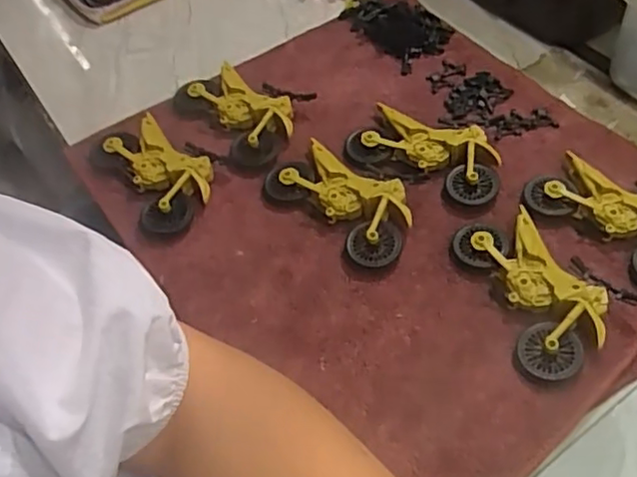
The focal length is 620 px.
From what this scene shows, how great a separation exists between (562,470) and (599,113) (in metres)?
0.289

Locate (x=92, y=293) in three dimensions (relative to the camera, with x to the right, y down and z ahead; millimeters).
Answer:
(-83, 20, 234)

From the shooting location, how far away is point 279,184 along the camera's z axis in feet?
1.483

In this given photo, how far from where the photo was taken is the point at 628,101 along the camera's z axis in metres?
0.501

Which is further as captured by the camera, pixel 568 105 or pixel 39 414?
pixel 568 105

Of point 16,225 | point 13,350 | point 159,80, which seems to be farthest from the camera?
point 159,80

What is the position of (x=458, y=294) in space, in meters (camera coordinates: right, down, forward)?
(0.090, 0.036, 0.398)

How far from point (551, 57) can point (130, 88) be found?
36.5 centimetres

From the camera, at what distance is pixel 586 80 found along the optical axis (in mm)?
512

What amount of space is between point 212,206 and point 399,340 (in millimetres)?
171

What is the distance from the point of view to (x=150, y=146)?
1.552 feet

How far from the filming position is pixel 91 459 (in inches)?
9.03

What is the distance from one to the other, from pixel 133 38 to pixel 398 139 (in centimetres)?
29.0

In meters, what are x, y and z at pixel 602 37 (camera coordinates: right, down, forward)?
(0.244, -0.173, 0.528)

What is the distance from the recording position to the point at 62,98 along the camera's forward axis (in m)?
0.537

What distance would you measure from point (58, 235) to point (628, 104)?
446 mm

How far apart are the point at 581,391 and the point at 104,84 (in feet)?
1.485

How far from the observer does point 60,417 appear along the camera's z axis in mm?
213

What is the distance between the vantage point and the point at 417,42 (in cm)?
53.1

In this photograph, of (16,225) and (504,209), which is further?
(504,209)

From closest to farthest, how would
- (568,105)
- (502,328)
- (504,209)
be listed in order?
(502,328) < (504,209) < (568,105)

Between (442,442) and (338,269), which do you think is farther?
(338,269)

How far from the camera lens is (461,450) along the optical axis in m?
0.340
